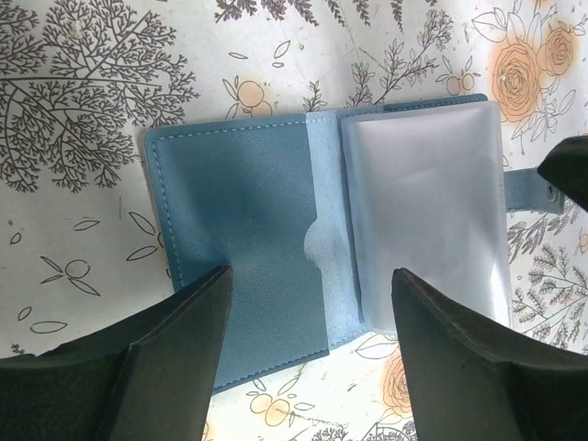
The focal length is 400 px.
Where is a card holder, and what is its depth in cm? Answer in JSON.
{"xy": [249, 184], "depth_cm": 15.2}
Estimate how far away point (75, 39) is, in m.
0.12
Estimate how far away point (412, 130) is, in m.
0.16
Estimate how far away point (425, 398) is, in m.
0.10
